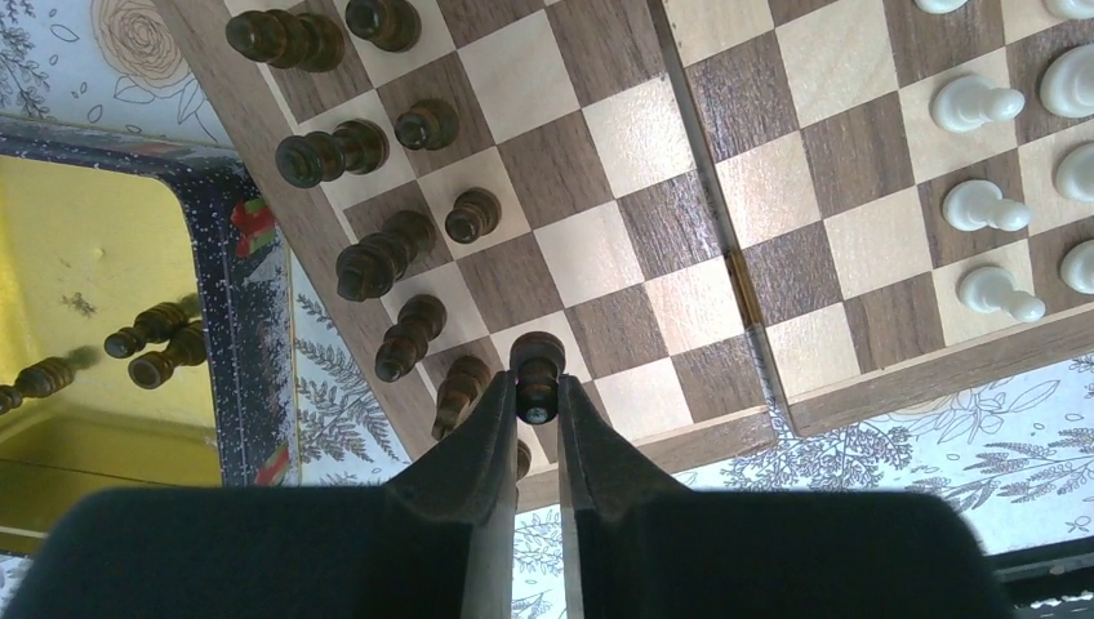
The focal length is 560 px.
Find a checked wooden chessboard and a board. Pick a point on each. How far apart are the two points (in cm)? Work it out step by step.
Checked wooden chessboard: at (795, 145), depth ≈ 17.3 cm
Board: at (597, 267), depth ≈ 19.2 cm
Offset across the image ≈ 7.1 cm
Depth offset = 19.2 - 17.3 = 1.9 cm
Straight-line distance = sqrt(offset across the image^2 + depth offset^2) = sqrt(7.1^2 + 1.9^2) = 7.3 cm
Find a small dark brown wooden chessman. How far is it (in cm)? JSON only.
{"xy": [283, 39], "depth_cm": 14.4}
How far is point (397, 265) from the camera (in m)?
0.163
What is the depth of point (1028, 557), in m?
0.256
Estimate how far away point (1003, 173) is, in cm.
17.2
